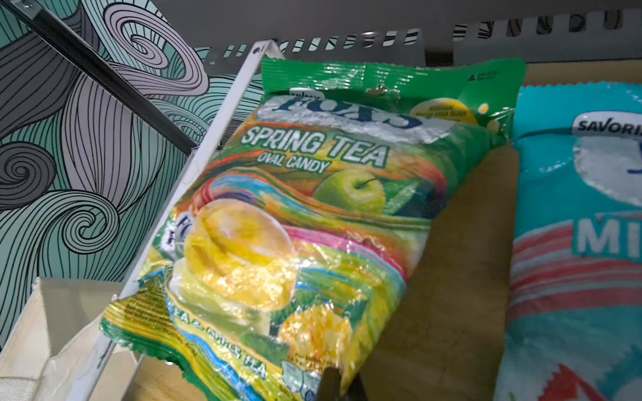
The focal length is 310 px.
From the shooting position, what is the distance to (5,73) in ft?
1.788

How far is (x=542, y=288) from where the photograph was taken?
0.083 metres

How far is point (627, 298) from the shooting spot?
0.070m

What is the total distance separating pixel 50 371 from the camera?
283 mm

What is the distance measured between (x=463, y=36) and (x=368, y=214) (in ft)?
0.401

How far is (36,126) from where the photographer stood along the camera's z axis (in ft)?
1.924

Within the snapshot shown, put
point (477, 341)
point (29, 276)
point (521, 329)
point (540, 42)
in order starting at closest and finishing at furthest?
point (521, 329) → point (477, 341) → point (540, 42) → point (29, 276)

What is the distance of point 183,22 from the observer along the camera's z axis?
0.222 m

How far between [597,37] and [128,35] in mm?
633

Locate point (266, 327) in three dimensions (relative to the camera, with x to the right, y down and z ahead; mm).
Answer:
(-16, 37, 96)

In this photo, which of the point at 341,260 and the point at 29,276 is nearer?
the point at 341,260

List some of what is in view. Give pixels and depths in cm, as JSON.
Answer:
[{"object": "green-yellow snack packet", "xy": [290, 221], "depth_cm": 10.4}]

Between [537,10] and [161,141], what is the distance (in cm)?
81.6

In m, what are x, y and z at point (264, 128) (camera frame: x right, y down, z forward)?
(-0.024, -0.029, 0.135)

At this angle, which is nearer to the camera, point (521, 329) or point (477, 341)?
point (521, 329)

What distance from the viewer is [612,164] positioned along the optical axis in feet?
0.285

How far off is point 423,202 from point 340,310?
1.56 inches

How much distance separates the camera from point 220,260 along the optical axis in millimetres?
107
